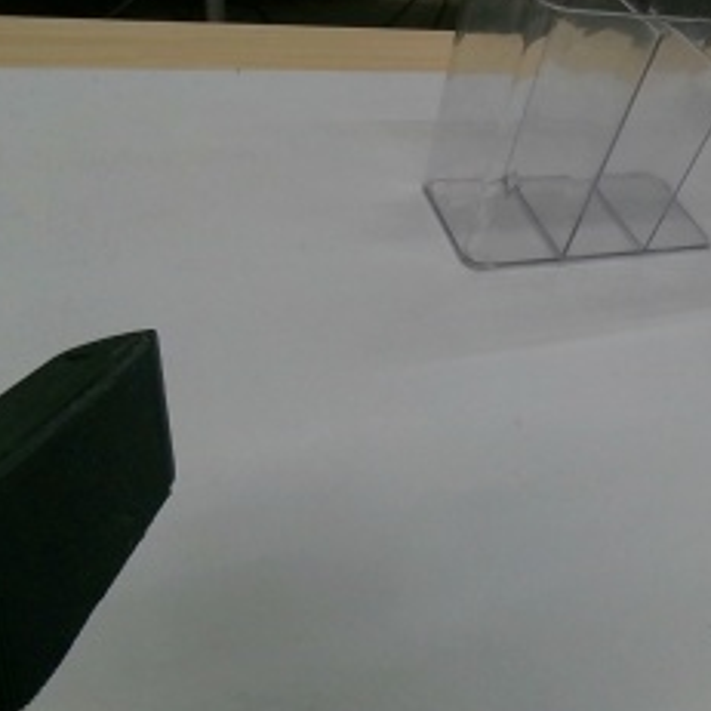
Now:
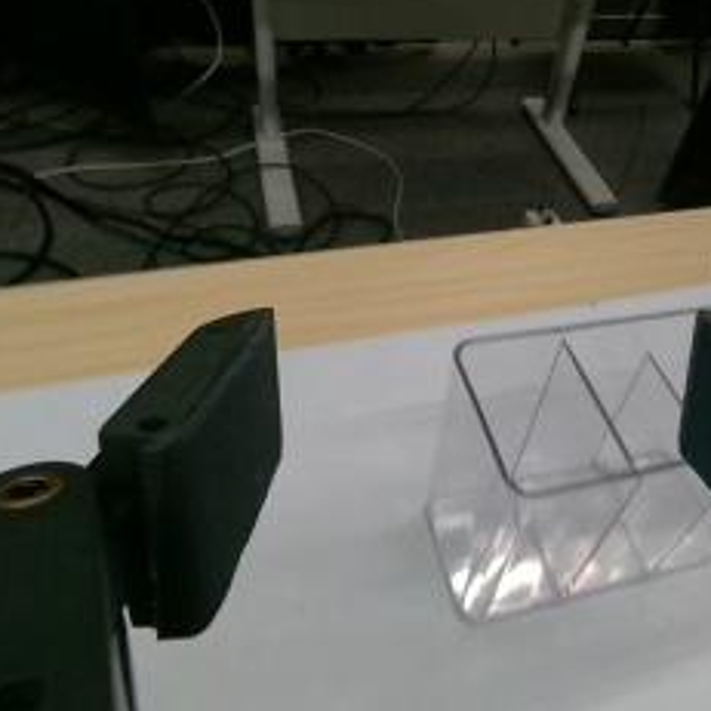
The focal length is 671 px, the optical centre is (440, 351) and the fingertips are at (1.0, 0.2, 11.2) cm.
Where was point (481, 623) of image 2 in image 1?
[486, 268]
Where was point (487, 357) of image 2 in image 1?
out of view
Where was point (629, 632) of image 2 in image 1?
[627, 289]
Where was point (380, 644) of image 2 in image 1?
[386, 276]
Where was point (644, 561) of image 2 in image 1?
[638, 239]
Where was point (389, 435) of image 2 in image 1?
[385, 138]
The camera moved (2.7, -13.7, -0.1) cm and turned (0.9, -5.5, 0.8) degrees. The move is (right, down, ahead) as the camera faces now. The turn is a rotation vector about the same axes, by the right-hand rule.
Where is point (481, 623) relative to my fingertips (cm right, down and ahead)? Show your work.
Same point in image 1: (486, 268)
Lens distortion: small
Corrected for the turn = (486, 268) rotated by (-0.9, 5.5, -0.8) degrees = (550, 277)
Parallax in y = 277 - 623 = -346 px
Pixels from centre = 277 - 351 = -74 px
Depth = (focal length · move down - pixels from centre · move ahead) / parallax = (671 · (-13.7) - (-74) · (-0.1)) / (-346) = (-9192.7 - 7.4) / (-346) = -9200.1 / (-346) = 26.6 cm
Right of the camera = (x - centre x) · depth / focal length = (481 - 440) · 26.6 / 671 = 1.6 cm
Down from the camera = (y - centre y) · depth / focal length = (623 - 351) · 26.6 / 671 = 10.8 cm
Offset = (right, down, depth) - fingertips = (1.6, 10.8, 26.6) - (1.0, 0.2, 11.2) = (0.6, 10.6, 15.4) cm
Between the fingers? no
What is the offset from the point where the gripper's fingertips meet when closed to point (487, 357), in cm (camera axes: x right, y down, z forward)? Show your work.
Same point in image 1: out of view, so can't triangulate
Estimated depth ≈ 23.1 cm
Right of the camera = (x - centre x) · depth / focal length = (487 - 440) · 23.1 / 671 = 1.6 cm
Down from the camera = (y - centre y) · depth / focal length = (357 - 351) · 23.1 / 671 = 0.2 cm
Offset = (right, down, depth) - fingertips = (1.6, 0.2, 23.1) - (1.0, 0.2, 11.2) = (0.6, 0.0, 11.9) cm
Between the fingers? no
